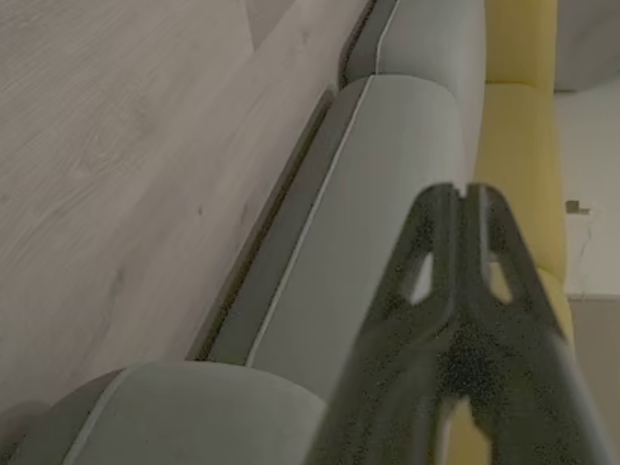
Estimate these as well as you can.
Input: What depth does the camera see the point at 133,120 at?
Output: About 1.01 meters.
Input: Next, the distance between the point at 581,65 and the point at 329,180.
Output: About 2.49 meters.
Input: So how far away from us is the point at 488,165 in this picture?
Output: About 2.43 meters.
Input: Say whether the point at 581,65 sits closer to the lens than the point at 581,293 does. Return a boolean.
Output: False
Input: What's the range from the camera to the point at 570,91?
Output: About 3.50 meters.
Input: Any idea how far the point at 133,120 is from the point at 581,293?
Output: About 1.81 meters.
